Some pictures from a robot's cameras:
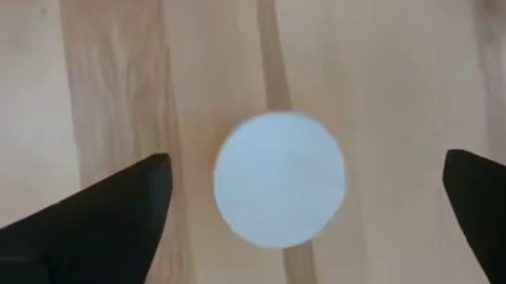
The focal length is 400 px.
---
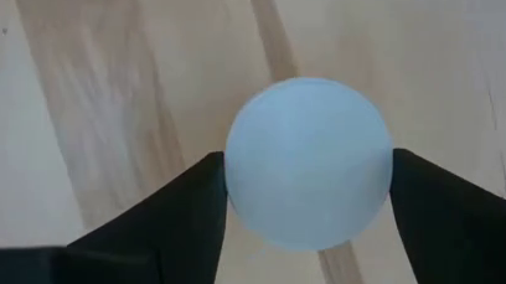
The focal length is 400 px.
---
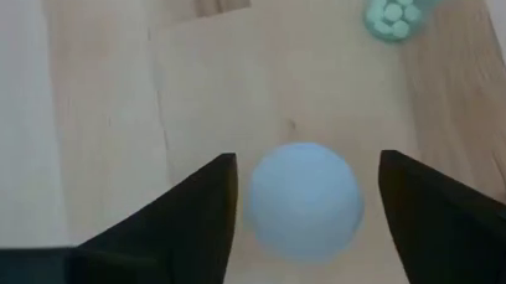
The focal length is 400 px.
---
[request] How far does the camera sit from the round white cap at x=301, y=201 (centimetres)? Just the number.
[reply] 8.9
